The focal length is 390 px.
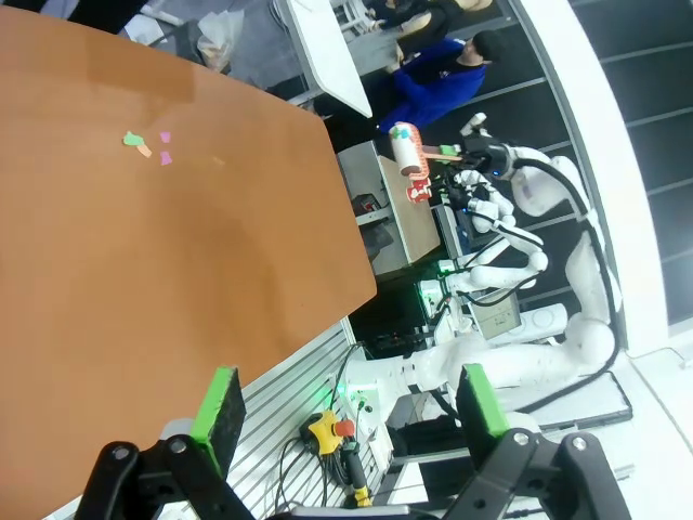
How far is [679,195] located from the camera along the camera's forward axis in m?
2.83

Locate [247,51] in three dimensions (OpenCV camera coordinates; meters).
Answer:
(-0.603, -1.308, 2.103)

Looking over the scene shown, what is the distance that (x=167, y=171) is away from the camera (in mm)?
527

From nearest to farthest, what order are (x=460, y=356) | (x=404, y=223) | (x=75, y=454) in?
(x=75, y=454)
(x=460, y=356)
(x=404, y=223)

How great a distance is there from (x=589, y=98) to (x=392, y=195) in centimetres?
247.1

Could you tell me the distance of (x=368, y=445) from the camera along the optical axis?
3.348 ft

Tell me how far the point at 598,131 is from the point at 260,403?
12.022ft

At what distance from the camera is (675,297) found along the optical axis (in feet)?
9.95

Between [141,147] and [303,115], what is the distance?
665mm

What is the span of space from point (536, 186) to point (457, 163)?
20.8 cm

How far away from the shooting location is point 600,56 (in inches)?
110.30

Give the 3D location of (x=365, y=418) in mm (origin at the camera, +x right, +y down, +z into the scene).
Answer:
(51, 408, 995)

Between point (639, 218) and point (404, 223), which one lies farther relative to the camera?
point (639, 218)

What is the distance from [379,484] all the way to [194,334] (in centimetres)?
81.0

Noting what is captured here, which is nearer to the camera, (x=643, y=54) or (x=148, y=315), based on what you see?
(x=148, y=315)

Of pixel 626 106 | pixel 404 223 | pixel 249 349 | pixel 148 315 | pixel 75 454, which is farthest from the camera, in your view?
pixel 626 106

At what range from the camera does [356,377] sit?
1010 millimetres

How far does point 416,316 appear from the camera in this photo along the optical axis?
7.030 ft

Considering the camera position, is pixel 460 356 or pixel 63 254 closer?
pixel 63 254

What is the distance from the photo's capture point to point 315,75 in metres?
1.14

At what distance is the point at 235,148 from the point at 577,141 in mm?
3529

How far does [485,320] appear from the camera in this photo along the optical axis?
2881 mm

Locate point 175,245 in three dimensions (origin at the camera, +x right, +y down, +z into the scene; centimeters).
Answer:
(-23.7, -2.8, 51.1)
